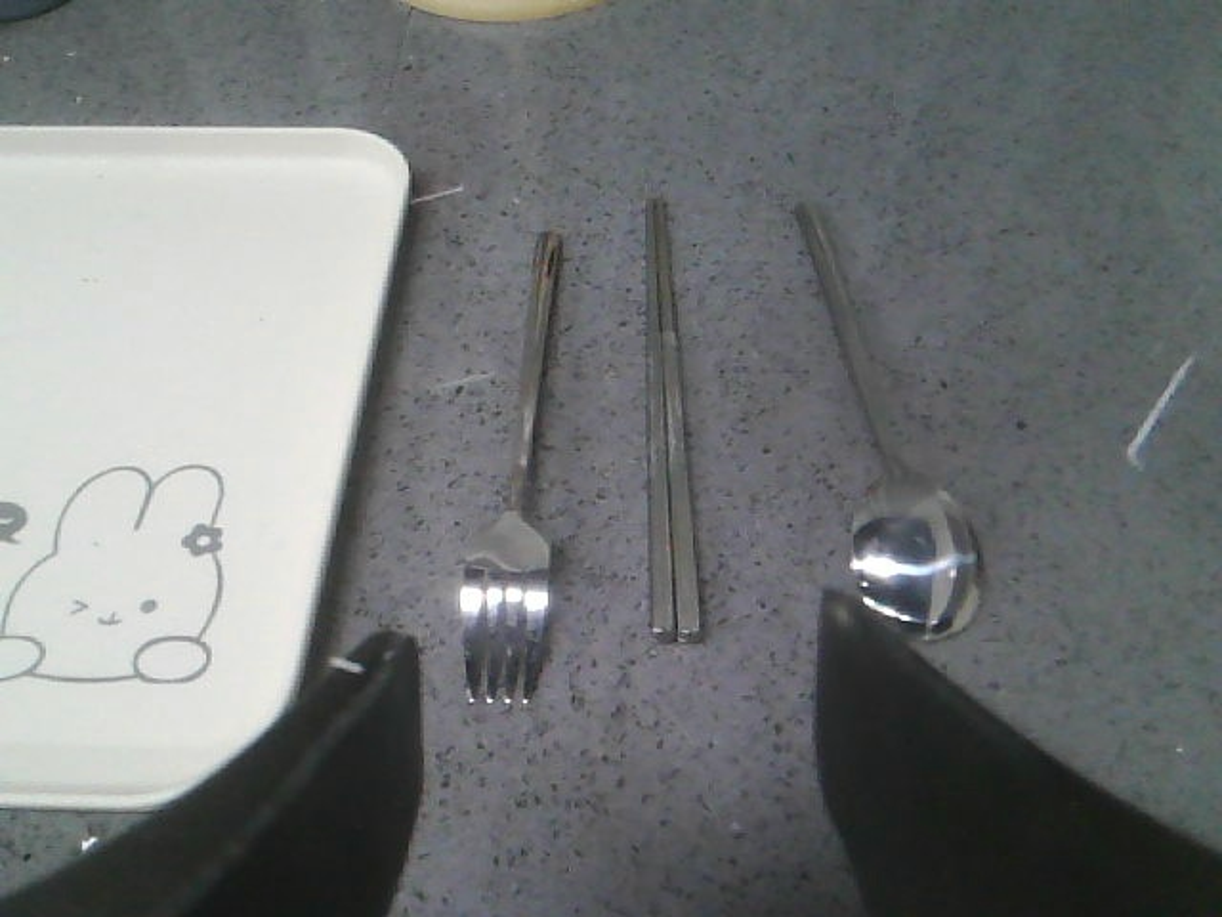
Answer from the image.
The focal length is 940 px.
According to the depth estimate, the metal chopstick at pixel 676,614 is 10.5 inches from the camera.
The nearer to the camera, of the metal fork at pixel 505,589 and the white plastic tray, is the metal fork.
